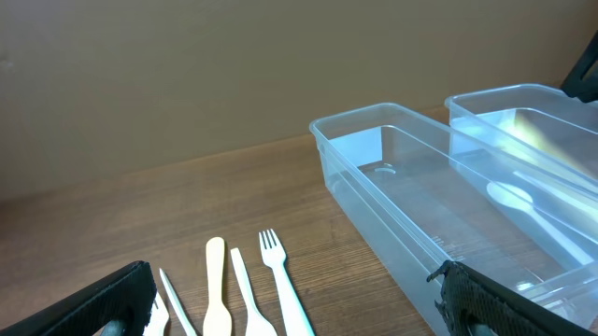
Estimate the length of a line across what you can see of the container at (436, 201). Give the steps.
True size ≈ 16.2 cm
Edges: (387, 270), (531, 164)
Size in the image = √((531 - 387)² + (270 - 164)²) = 179 px
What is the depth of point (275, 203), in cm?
43.9
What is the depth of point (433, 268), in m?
0.205
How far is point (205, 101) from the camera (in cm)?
56.6
